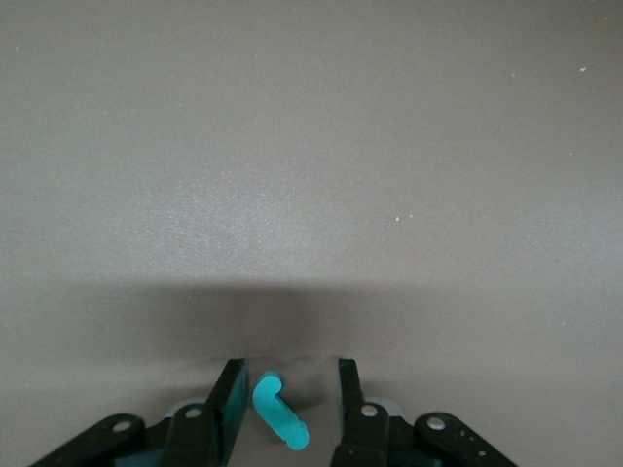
Q: Using depth, how far is the surface at (372, 356) from the surface at (234, 112)? Give it in centimetres. Reply in plain English.
A: distance from the surface at (372, 356) to the surface at (234, 112) is roughly 12.5 cm
Q: How far is the surface at (448, 116) from where the picture was taken? Give it in centimetres. Reply in plain English.
A: The distance between the lens and the surface at (448, 116) is 18.2 cm.
Q: How far does the surface at (239, 36) lie from the point of view of this shot? Give it in centimetres. Reply in plain English.
A: The camera is separated from the surface at (239, 36) by 16.9 cm.
Q: In this picture, how far from the camera is the surface at (440, 340)? Give it in centimetres. Reply in plain English.
A: Relative to the camera, the surface at (440, 340) sits at a depth of 17.4 cm.
Q: Depth estimate for the surface at (234, 112), please. Give it in centimetres. Reply in plain English.
A: The z-distance from the camera to the surface at (234, 112) is 16.6 cm.
Q: Tell me the distance from the viewpoint to the surface at (438, 171). Give it in centimetres. Reply in plain English.
A: From the viewpoint of this photo, the surface at (438, 171) is 17.9 cm away.
